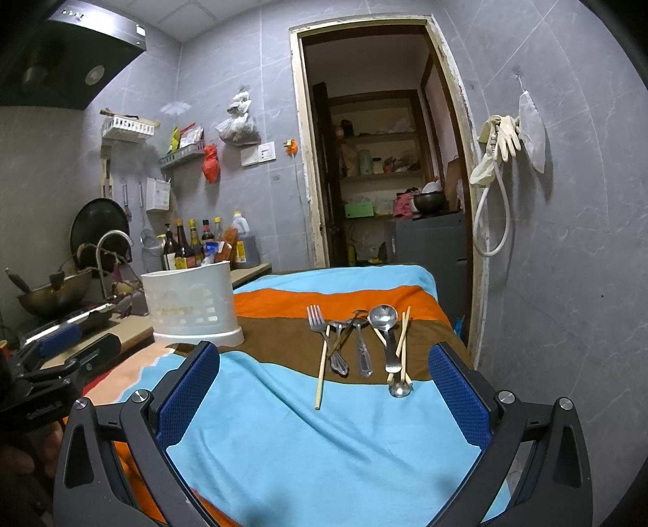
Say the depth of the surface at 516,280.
Roughly 0.768 m.

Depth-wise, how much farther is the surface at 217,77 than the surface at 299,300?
Roughly 0.422 m.

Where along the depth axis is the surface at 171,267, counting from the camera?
Roughly 0.990 m.

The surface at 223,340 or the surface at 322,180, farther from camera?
The surface at 322,180.

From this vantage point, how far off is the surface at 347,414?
Roughly 0.199 m.

